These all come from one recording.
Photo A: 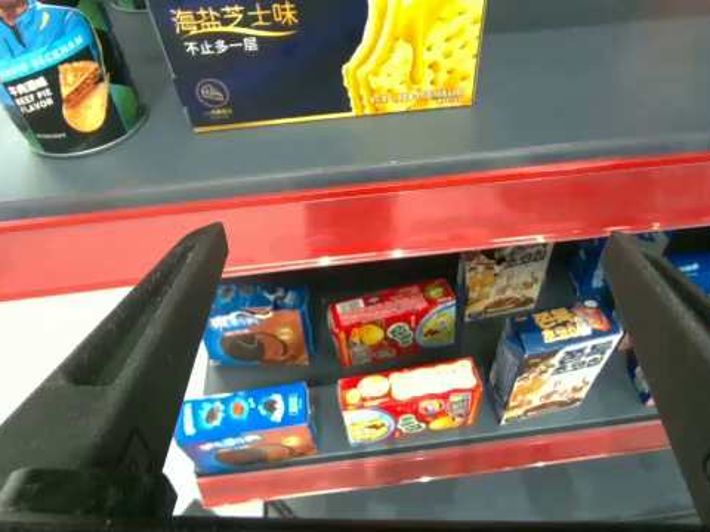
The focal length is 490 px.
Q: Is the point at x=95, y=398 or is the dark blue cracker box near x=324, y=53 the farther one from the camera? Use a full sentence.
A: Of the point at x=95, y=398 and the dark blue cracker box near x=324, y=53, the one with the larger depth is the dark blue cracker box near x=324, y=53.
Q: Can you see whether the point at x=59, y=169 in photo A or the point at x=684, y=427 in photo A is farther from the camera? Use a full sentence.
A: Comparing how far the point at x=59, y=169 in photo A and the point at x=684, y=427 in photo A are from the camera, the farther is the point at x=59, y=169 in photo A.
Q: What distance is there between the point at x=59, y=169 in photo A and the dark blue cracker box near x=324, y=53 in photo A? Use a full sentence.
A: In the real scene, the point at x=59, y=169 in photo A and the dark blue cracker box near x=324, y=53 in photo A are separated by 13.4 centimetres, point to point.
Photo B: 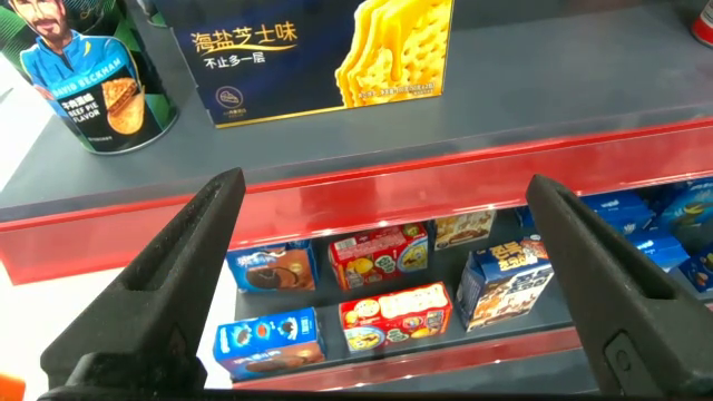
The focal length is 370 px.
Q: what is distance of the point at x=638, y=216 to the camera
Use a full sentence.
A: From where the picture was taken, the point at x=638, y=216 is about 43.9 centimetres away.
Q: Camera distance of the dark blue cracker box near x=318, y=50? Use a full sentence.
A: The depth of the dark blue cracker box near x=318, y=50 is 19.3 centimetres.
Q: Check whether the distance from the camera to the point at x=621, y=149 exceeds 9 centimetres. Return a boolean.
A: True
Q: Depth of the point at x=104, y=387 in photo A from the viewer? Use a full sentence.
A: The camera is separated from the point at x=104, y=387 in photo A by 7.7 centimetres.
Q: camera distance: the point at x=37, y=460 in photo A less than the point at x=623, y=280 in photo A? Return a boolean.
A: True
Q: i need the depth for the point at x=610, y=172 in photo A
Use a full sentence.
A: The depth of the point at x=610, y=172 in photo A is 21.8 centimetres.
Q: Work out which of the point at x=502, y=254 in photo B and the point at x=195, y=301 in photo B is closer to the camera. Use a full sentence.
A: Of the point at x=502, y=254 in photo B and the point at x=195, y=301 in photo B, the one in front from the camera's view is the point at x=195, y=301 in photo B.
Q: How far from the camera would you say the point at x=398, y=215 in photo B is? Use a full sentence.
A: The camera sees the point at x=398, y=215 in photo B at a depth of 20.3 centimetres.
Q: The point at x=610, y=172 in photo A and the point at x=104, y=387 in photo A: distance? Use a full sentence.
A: The point at x=104, y=387 in photo A lies at a distance from the point at x=610, y=172 in photo A of about 22.1 centimetres.
